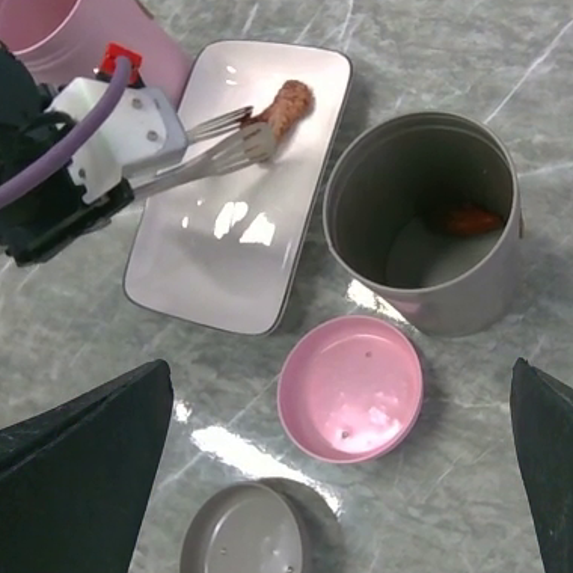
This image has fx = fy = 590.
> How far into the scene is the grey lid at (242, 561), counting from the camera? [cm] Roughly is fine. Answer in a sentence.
The camera sees the grey lid at (242, 561) at a depth of 46 cm.
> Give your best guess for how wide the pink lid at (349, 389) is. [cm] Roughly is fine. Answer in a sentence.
The pink lid at (349, 389) has a width of 11 cm.
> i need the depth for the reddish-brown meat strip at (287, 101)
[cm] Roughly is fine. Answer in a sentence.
The camera sees the reddish-brown meat strip at (287, 101) at a depth of 49 cm.
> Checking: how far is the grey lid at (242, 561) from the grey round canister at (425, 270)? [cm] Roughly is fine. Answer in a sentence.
A straight line from the grey lid at (242, 561) to the grey round canister at (425, 270) would be 27 cm long.
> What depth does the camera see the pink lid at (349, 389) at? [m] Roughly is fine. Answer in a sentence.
The pink lid at (349, 389) appears at a camera distance of 0.46 m.
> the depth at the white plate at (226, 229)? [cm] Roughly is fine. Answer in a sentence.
Measured from the camera, the white plate at (226, 229) is 51 cm away.
